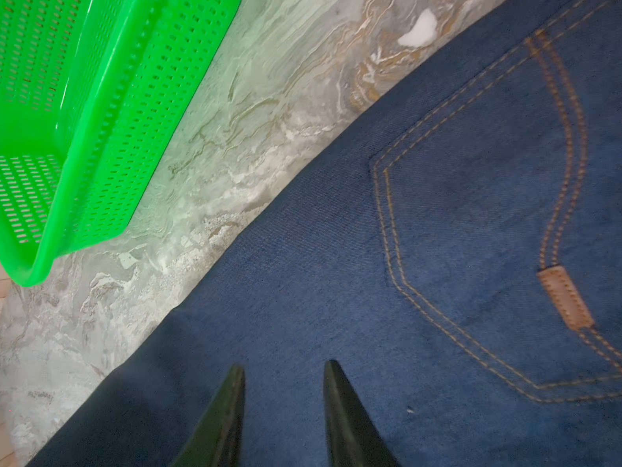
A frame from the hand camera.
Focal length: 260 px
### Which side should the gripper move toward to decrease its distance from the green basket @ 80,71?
Left

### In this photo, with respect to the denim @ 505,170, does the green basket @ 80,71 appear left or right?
Left

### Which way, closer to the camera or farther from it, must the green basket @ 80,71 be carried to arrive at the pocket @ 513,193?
Closer

